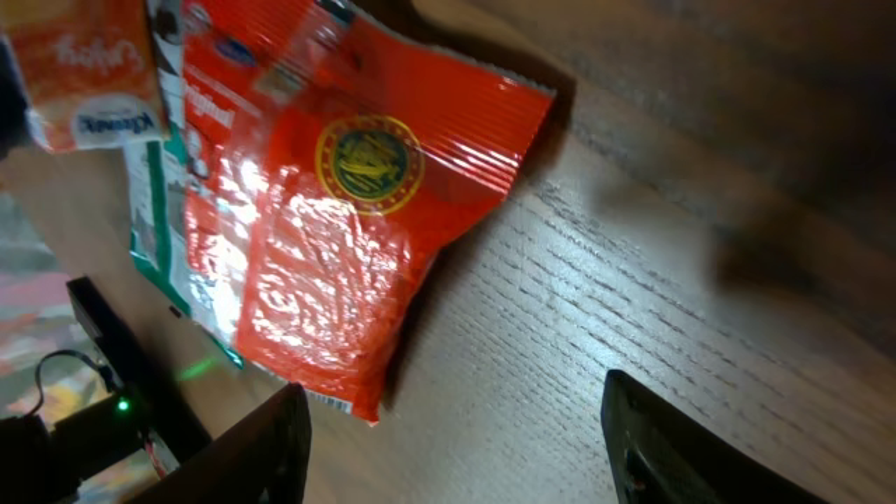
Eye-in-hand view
the packet at column 76, row 39 along-axis distance ahead of gripper = 135 millimeters
EE vertical move in image to aim at the packet at column 76, row 39 = up
the packet at column 76, row 39 side-to-side offset from the gripper axis = 155 millimeters left
